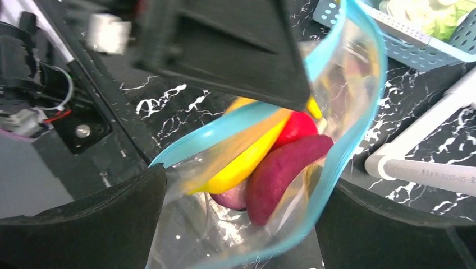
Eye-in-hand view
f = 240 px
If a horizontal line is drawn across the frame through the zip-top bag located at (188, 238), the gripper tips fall above it.
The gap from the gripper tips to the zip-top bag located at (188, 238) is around 26.1 cm.
